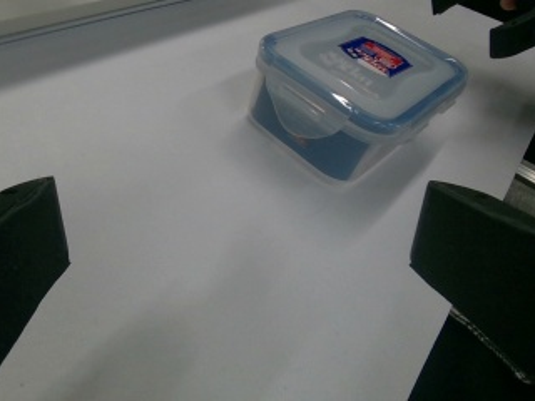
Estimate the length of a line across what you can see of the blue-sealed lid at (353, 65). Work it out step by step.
Actual size ≈ 9.4 cm
Edge pixels: (286, 30), (437, 110)
Apparent size = √((437 − 286)² + (110 − 30)²) = 171 px
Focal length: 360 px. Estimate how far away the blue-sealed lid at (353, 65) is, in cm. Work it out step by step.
Distance from the camera = focal length × actual size / apparent size = 360 × 9.4 / 171 = 19.8 cm
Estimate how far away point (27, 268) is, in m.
0.076
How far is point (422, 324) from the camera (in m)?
0.162
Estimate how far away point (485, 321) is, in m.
0.073
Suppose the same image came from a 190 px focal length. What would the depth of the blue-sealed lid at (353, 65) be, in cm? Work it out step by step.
Distance from the camera = focal length × actual size / apparent size = 190 × 9.4 / 171 = 10.4 cm
